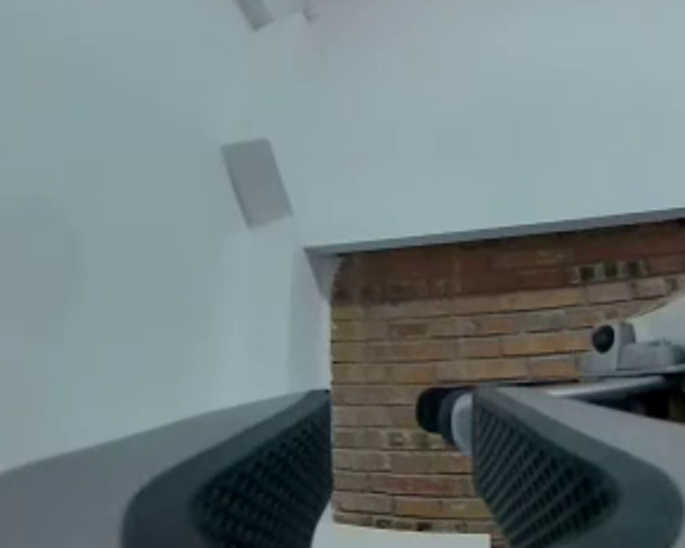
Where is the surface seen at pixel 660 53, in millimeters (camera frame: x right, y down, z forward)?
(945, -651, 685)

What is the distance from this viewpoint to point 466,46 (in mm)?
919

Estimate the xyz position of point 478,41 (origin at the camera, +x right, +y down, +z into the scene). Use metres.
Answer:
(0.408, -0.724, 0.908)

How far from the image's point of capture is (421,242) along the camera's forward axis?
2.876 feet

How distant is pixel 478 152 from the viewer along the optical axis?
0.833 metres

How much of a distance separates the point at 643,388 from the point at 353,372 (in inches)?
35.22

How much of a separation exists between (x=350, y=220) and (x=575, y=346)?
66.6 cm

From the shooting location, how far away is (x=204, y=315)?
82.2 centimetres

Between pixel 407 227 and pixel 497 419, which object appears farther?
pixel 407 227

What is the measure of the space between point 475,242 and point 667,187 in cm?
52.7

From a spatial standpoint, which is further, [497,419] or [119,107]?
[119,107]

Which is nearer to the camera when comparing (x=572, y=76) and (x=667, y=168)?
(x=667, y=168)

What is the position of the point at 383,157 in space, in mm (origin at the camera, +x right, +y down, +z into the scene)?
(108, -317, 926)

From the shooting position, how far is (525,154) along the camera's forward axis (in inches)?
30.96

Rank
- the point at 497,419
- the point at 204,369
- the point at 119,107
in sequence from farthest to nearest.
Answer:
the point at 204,369 > the point at 119,107 > the point at 497,419

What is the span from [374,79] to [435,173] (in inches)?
16.00

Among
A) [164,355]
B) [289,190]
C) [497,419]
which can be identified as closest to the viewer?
[497,419]

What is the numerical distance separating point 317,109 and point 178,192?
20.82 inches

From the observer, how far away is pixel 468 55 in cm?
90.8

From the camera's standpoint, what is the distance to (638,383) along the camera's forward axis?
0.129m

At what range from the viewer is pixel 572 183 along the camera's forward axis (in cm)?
72.9

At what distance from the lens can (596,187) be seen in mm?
705

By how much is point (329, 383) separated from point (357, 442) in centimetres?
17.8
